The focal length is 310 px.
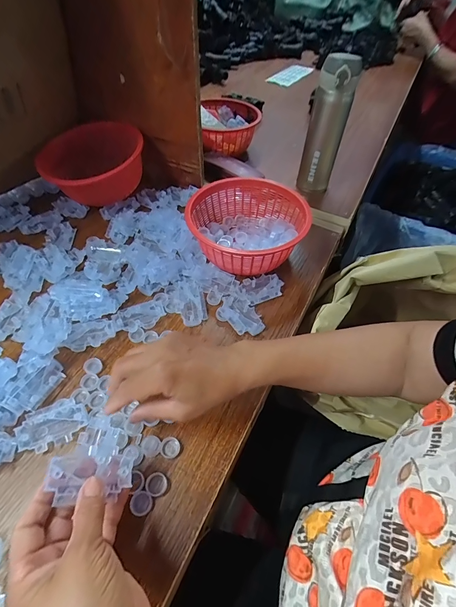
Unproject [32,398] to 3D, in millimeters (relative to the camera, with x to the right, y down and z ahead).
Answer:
(-221, 107, 353)

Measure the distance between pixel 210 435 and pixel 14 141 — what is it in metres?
0.59

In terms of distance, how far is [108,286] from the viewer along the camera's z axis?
45.2 cm

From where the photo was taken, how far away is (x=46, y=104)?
55.3 centimetres

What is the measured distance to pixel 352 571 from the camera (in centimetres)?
23.2

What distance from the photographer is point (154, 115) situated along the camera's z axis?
559 millimetres

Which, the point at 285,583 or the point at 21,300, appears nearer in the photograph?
the point at 285,583

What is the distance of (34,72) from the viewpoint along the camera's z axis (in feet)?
1.67

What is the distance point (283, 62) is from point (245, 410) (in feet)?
5.57

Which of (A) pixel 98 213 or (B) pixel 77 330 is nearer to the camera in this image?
(B) pixel 77 330

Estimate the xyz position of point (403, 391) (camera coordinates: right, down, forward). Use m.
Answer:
(0.199, 0.100, 0.354)

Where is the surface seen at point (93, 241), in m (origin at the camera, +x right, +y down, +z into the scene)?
(-0.227, -0.105, 0.527)

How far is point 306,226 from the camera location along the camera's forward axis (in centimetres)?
45.0

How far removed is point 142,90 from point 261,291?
16.18 inches

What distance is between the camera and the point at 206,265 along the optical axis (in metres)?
0.49

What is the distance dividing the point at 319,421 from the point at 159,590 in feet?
1.03

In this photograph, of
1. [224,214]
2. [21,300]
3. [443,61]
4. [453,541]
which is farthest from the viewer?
[443,61]

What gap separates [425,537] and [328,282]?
0.42m

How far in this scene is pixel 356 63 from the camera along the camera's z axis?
498 mm

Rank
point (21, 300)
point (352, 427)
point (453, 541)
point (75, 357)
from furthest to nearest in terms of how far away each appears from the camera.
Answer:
1. point (352, 427)
2. point (21, 300)
3. point (75, 357)
4. point (453, 541)

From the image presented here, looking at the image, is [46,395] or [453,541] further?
[46,395]

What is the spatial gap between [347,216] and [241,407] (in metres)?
0.43

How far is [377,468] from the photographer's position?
11.12 inches
